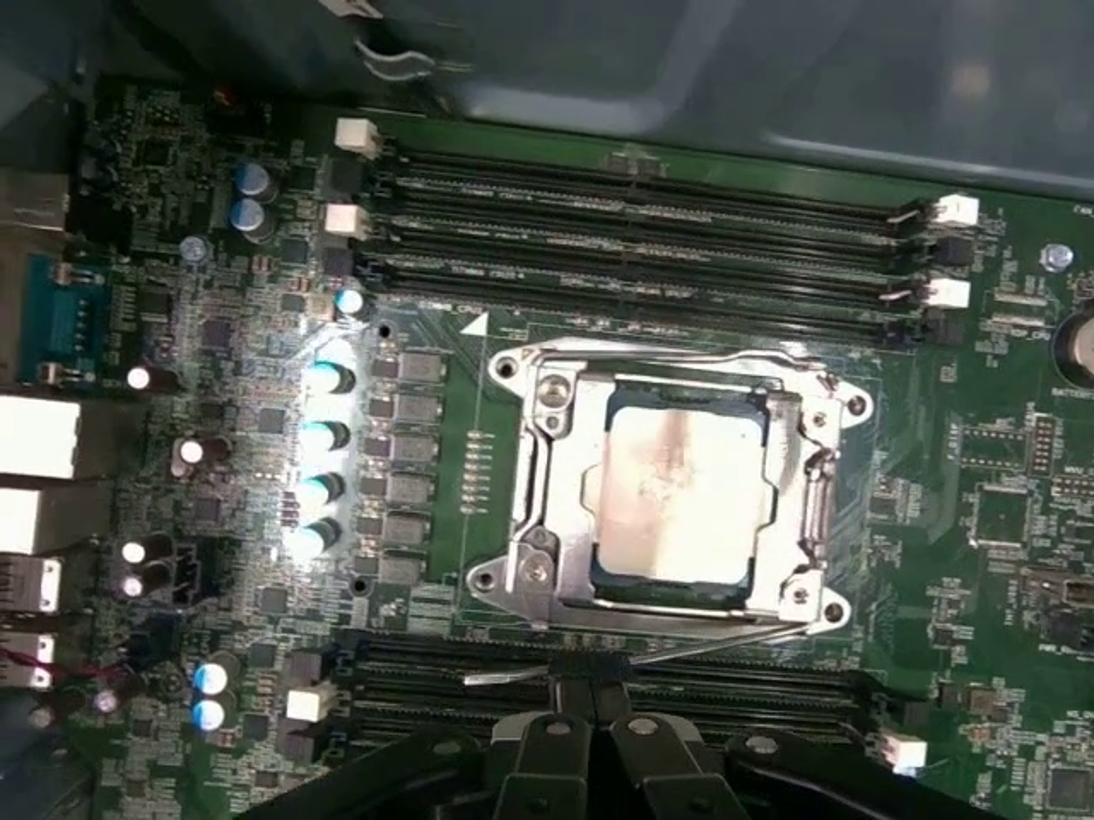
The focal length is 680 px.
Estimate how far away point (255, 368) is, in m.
0.175
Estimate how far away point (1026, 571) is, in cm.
18.7
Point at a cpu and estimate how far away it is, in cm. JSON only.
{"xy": [670, 492], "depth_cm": 17.3}
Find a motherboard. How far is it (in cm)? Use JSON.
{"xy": [173, 205], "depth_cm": 17.3}
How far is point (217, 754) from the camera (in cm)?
17.6
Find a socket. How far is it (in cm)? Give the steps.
Pixel: (532, 393)
Edge pixels: (516, 476), (833, 502)
Apparent size = √((833 − 516)² + (502 − 476)²) = 318 px
Physical size ≈ 8.4 cm
Depth = focal length × physical size ÷ apparent size = 680 × 8.4 ÷ 318 = 18.0 cm
